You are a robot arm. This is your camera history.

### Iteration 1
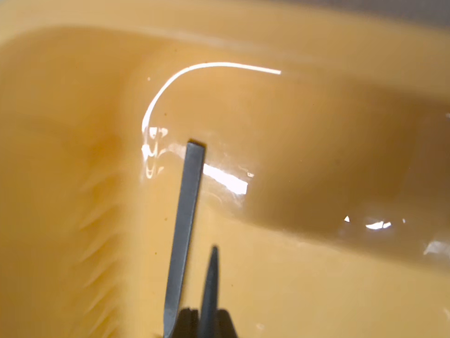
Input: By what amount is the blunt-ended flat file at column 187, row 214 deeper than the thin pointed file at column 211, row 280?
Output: ~3.1 cm
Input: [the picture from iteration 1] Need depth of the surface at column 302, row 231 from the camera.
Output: ~11.8 cm
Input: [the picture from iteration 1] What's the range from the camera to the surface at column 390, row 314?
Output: ~12.0 cm

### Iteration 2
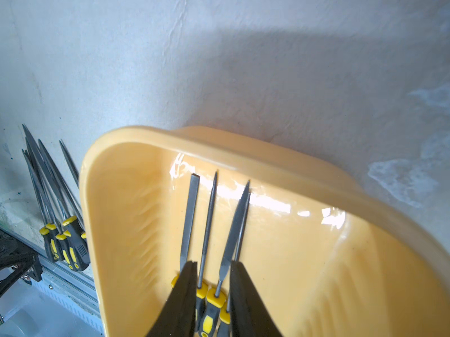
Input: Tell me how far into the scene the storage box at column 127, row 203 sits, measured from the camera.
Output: ~12.9 cm
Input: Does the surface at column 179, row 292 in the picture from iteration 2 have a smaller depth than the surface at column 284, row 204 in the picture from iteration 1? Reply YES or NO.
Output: YES
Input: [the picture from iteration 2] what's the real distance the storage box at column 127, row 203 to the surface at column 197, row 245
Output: ~7.4 cm
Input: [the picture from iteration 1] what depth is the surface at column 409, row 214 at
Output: ~10.4 cm
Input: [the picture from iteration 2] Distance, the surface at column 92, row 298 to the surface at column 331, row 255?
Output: ~36.7 cm
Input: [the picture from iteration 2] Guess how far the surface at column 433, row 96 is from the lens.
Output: ~9.3 cm
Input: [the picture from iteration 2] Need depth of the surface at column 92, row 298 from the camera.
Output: ~30.2 cm
